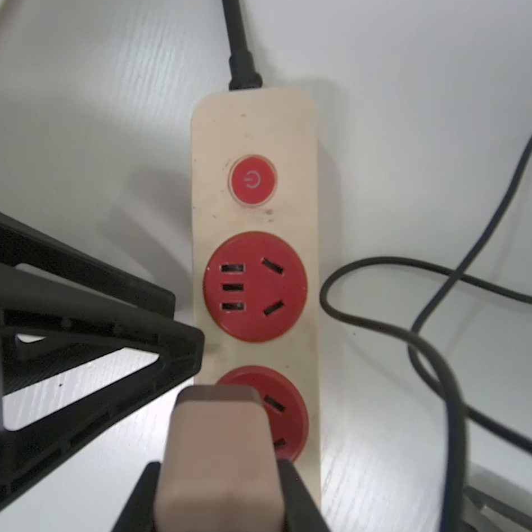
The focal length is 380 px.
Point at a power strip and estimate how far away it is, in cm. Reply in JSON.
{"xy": [251, 128], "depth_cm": 14.0}
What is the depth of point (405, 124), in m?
0.159
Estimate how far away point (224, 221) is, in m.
0.143
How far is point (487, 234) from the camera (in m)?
0.154
